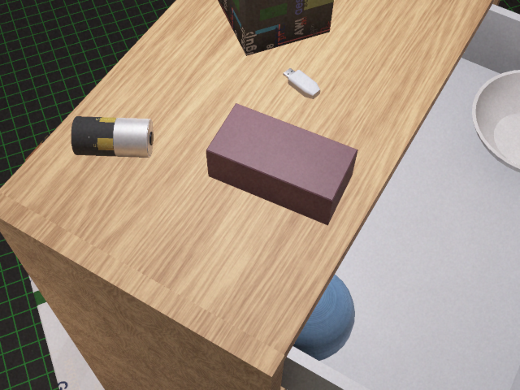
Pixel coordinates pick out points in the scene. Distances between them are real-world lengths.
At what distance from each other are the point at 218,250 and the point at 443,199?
223mm

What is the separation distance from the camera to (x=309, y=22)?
0.510 m

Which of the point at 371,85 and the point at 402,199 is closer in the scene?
the point at 371,85

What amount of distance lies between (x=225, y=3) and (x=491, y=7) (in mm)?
235

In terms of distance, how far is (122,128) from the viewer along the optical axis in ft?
1.464

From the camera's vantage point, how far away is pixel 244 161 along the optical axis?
0.427 meters

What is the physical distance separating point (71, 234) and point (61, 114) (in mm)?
1693

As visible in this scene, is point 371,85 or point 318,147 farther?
point 371,85

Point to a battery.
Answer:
(112, 136)

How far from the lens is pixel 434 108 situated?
0.612m

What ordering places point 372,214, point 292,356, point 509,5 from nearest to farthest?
point 292,356, point 372,214, point 509,5

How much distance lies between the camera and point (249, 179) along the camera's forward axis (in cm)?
43.7

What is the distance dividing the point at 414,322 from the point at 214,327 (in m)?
0.176

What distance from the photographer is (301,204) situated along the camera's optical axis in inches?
17.03

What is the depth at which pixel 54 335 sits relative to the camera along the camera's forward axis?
92.8cm

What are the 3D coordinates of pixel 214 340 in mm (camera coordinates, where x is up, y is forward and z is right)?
(-85, 398, -27)

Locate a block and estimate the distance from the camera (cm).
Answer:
(281, 162), 42.7 cm

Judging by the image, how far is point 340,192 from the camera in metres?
0.436

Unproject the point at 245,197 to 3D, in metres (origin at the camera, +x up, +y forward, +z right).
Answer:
(-0.001, 0.450, -0.009)
